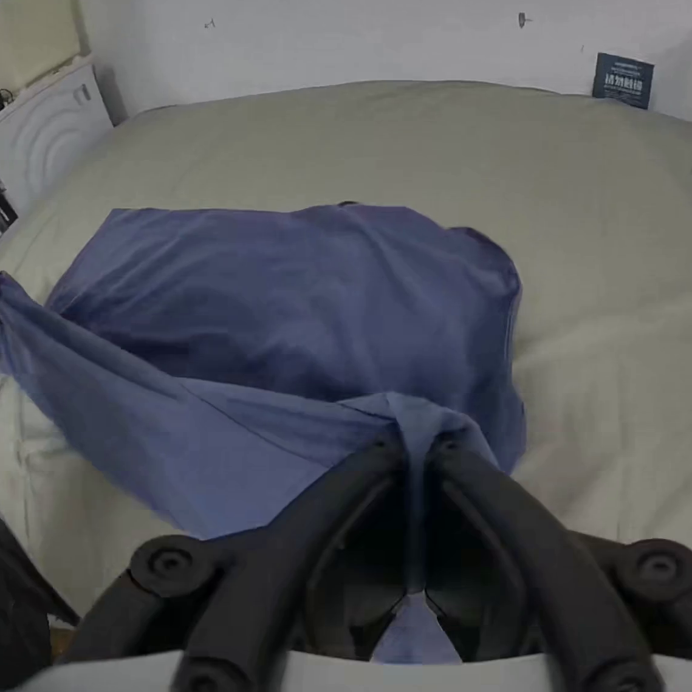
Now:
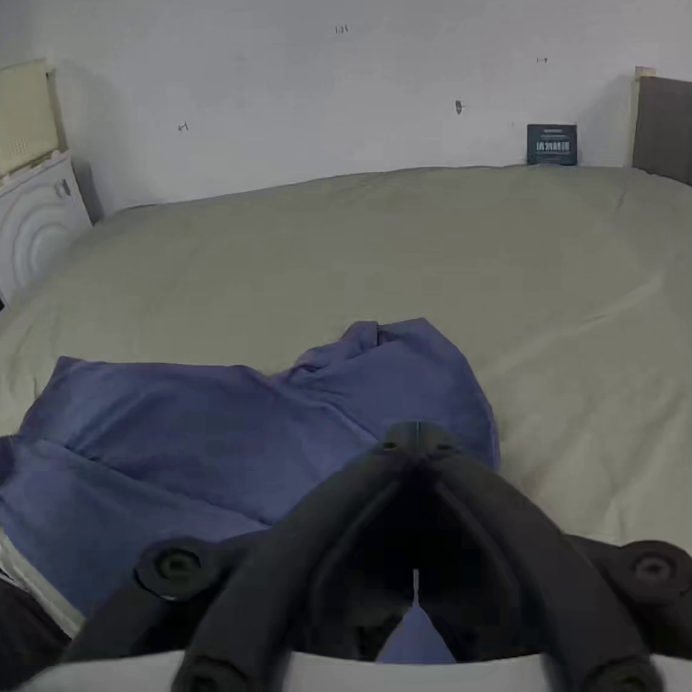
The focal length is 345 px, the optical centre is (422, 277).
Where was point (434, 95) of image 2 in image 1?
[495, 3]
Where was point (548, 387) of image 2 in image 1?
[581, 403]
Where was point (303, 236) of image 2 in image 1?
[322, 148]
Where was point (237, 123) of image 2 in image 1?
[269, 20]
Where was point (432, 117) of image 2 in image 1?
[490, 28]
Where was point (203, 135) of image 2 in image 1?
[232, 33]
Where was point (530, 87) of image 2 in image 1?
[608, 13]
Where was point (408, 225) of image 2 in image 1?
[446, 147]
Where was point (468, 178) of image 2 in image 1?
[524, 101]
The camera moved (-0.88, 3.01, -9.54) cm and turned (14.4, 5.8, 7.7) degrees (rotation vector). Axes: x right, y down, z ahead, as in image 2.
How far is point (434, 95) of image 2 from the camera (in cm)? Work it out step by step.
In image 1: (495, 3)
Lens distortion: too large to triangulate
Depth ≈ 97.1 cm
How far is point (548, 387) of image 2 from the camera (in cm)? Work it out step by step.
In image 1: (581, 403)
Lens distortion: too large to triangulate
Depth ≈ 31.4 cm
